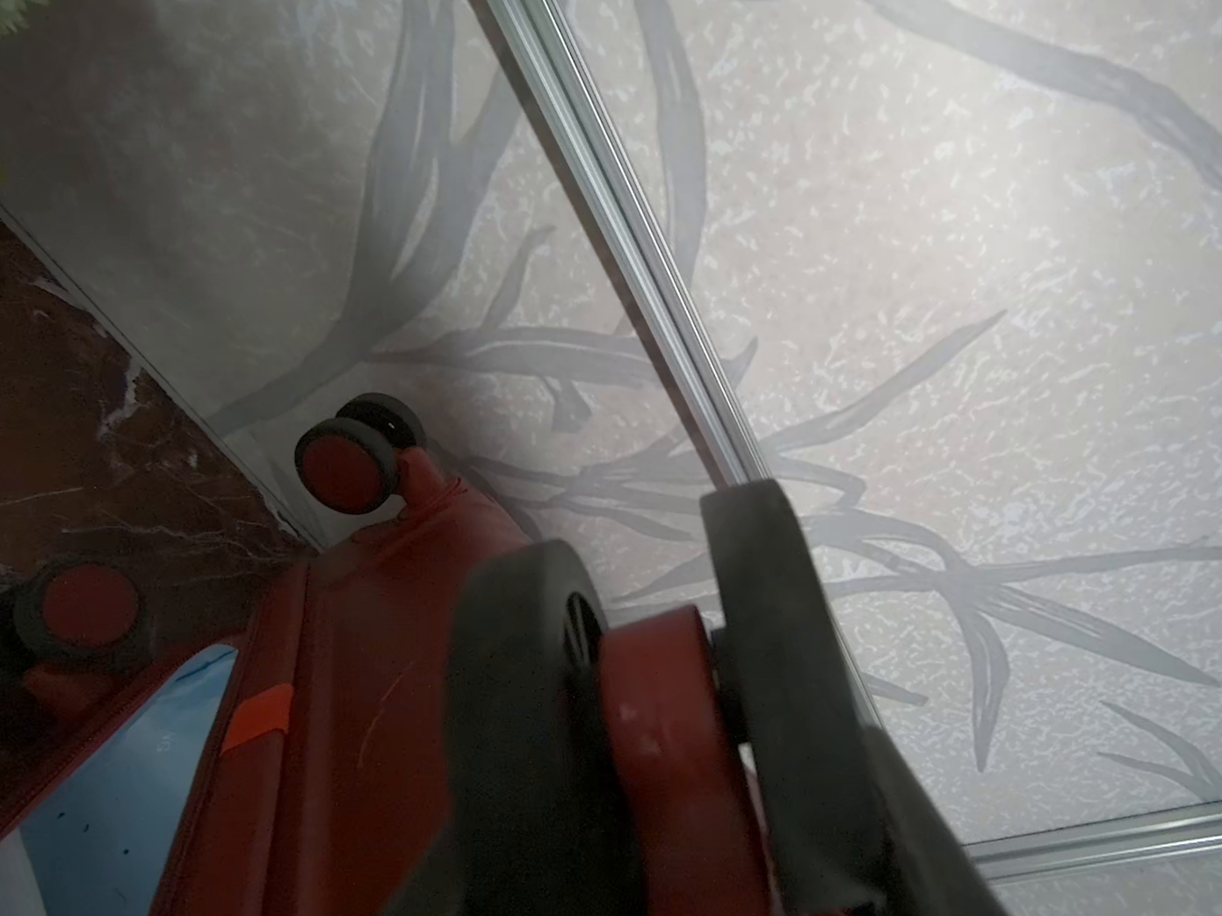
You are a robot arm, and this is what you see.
1. how wide would u say the red wheel seen at 343,456 is
I need it in mm. Roughly is fine. Format: JSON
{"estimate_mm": 58}
